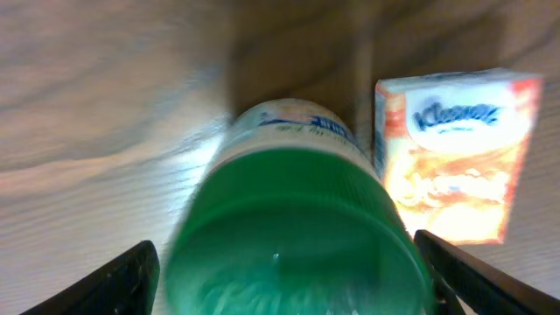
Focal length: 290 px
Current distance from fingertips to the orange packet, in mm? Approx. 87 mm.
